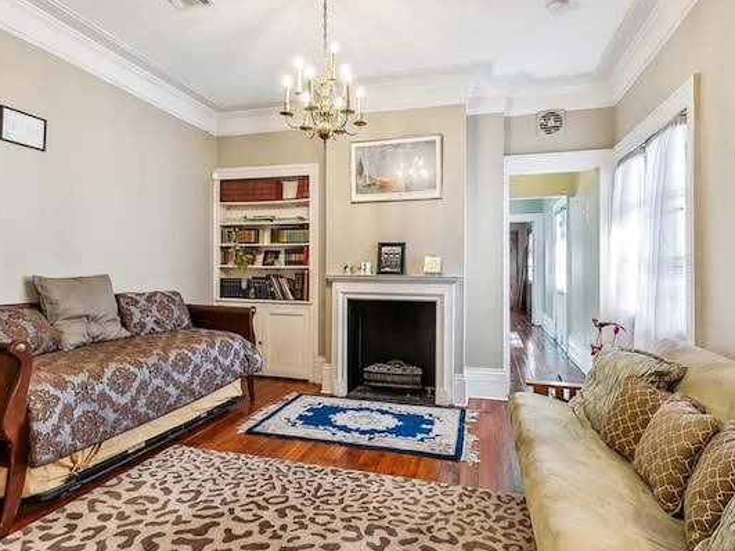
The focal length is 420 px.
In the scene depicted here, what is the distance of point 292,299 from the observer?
452 cm

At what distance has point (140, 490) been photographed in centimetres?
219

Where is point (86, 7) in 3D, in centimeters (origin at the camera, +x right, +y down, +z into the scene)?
(-190, -181, 280)

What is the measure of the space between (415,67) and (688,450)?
131 inches

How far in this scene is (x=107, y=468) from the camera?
2.40 meters

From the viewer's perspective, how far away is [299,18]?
289cm

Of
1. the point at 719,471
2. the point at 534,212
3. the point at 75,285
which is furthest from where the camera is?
the point at 534,212

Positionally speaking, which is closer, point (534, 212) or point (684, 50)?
point (684, 50)

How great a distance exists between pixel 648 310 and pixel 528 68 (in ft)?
7.39

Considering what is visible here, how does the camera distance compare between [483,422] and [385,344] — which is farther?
[385,344]

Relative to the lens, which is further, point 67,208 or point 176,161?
point 176,161

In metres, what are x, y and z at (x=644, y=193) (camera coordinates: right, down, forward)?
(1.92, -0.57, 2.87)

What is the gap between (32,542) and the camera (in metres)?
1.79

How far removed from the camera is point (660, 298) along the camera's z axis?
8.54ft

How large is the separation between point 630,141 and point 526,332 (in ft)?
16.9

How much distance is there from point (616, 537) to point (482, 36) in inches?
126

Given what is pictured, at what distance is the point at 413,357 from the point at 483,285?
0.98m

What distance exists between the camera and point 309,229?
4493 millimetres

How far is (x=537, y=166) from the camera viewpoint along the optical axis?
402cm

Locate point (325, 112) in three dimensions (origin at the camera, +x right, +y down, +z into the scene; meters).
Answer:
(-0.25, -0.99, 2.51)

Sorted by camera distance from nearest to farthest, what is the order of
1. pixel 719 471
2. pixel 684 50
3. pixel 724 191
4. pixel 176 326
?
pixel 719 471, pixel 724 191, pixel 684 50, pixel 176 326

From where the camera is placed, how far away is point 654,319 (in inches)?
105

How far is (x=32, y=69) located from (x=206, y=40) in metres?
1.19
